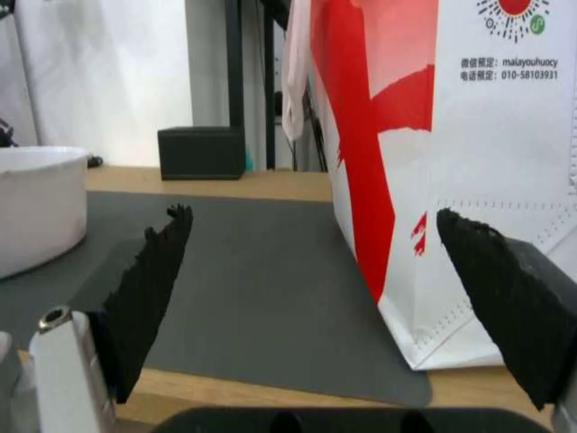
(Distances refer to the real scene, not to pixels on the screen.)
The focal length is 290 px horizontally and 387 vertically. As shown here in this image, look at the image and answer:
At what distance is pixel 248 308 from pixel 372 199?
147 mm

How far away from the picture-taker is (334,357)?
0.769 feet

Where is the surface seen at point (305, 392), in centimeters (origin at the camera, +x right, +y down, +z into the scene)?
(1.2, 9.5, 20.8)

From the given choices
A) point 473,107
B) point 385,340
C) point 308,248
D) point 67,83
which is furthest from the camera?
point 67,83

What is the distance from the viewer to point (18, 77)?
0.890 metres

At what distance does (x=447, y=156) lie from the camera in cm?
19.5

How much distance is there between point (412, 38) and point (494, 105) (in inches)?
2.44

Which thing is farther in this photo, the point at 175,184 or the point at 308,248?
the point at 175,184

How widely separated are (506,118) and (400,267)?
99 millimetres

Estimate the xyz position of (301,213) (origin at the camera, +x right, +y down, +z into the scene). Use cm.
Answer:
(2.1, -0.2, 52.4)

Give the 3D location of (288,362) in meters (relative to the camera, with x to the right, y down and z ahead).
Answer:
(-0.001, 0.088, 0.232)

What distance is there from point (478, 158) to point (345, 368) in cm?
14.6

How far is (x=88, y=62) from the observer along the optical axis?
0.879 metres

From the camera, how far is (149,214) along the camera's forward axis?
536 millimetres

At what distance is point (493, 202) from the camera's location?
7.71 inches

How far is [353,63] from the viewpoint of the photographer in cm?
21.6

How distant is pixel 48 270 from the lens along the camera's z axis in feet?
1.179

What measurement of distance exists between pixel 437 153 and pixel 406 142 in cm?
2.0

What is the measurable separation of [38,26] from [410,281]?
1.166 metres

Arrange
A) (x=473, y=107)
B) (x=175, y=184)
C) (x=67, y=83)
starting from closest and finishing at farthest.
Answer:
(x=473, y=107)
(x=175, y=184)
(x=67, y=83)

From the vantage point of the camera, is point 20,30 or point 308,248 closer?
point 308,248

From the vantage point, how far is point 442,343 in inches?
8.25
